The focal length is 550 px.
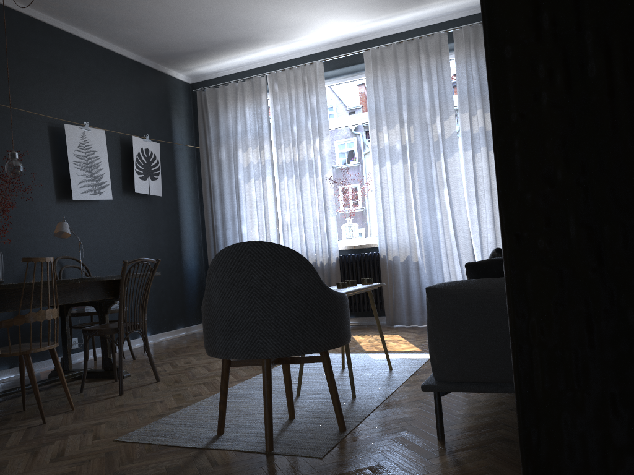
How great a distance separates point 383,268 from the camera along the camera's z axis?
18.0 ft

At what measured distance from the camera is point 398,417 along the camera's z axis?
2.42 metres

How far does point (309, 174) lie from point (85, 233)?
2.25 m

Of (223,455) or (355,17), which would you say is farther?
(355,17)

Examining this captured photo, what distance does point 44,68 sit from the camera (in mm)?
4690

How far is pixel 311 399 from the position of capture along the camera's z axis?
2.83 meters

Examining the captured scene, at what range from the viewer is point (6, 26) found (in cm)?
439

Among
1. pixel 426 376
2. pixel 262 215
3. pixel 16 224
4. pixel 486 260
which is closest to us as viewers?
pixel 486 260

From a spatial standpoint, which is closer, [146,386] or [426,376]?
[426,376]

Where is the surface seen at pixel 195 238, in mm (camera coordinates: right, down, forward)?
(-1423, -92, 6453)

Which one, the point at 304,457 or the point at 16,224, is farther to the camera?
the point at 16,224

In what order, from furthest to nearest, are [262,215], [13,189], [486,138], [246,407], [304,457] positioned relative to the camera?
[262,215]
[486,138]
[13,189]
[246,407]
[304,457]

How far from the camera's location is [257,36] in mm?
5502

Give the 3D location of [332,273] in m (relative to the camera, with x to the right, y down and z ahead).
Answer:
(0.16, 0.28, 5.65)

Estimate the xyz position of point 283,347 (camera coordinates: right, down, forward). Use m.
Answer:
(-0.13, 0.39, 2.11)

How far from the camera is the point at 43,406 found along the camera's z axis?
10.4 feet

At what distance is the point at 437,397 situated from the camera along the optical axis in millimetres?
2084

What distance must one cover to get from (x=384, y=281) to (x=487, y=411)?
3101mm

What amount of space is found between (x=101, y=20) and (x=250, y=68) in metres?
1.78

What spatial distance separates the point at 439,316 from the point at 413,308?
3.39 metres

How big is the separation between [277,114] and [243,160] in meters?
0.65

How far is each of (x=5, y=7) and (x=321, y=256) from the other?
3510mm

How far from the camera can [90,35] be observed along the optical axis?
5.16 m
